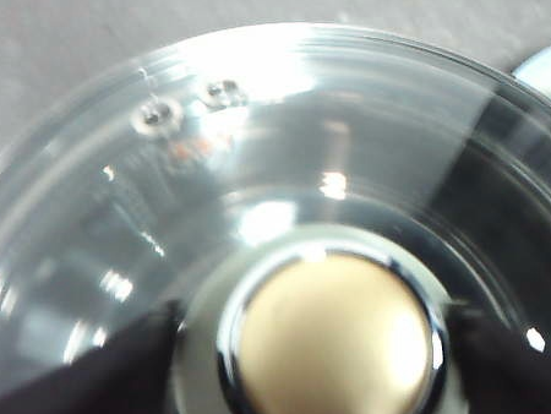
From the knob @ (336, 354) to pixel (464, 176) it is 5 inches.
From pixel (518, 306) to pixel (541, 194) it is 2 inches.
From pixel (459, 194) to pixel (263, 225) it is 3 inches.
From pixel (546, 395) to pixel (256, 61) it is 6 inches.
